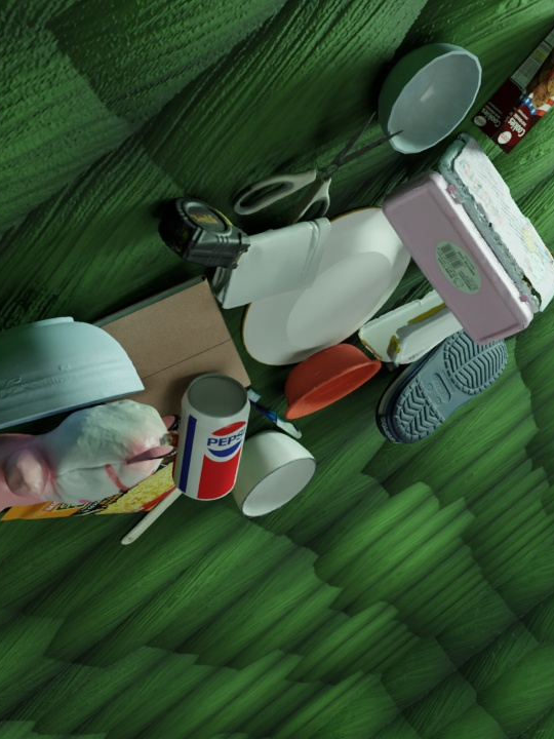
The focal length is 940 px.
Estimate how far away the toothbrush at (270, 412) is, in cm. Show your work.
Opposite edges: (246, 391), (299, 438)
Real span across the view ≈ 8.9 cm
Span in the image = √((299 - 246)² + (438 - 391)²) = 71 px
Depth = focal length × real span / span in the image = 940 × 8.9 / 71 = 117.8 cm
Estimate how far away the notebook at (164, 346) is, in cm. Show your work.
Opposite edges: (128, 397), (236, 350)
Real span across the view ≈ 11.7 cm
Span in the image = √((236 - 128)² + (397 - 350)²) = 118 px
Depth = focal length × real span / span in the image = 940 × 11.7 / 118 = 93.2 cm
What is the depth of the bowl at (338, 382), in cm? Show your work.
Opposite edges: (284, 415), (380, 361)
Real span across the view ≈ 13.2 cm
Span in the image = √((380 - 284)² + (415 - 361)²) = 110 px
Depth = focal length × real span / span in the image = 940 × 13.2 / 110 = 112.8 cm
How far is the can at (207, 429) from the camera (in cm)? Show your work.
Opposite edges: (221, 374), (200, 500)
Real span across the view ≈ 13.5 cm
Span in the image = √((221 - 200)² + (500 - 374)²) = 128 px
Depth = focal length × real span / span in the image = 940 × 13.5 / 128 = 99.1 cm
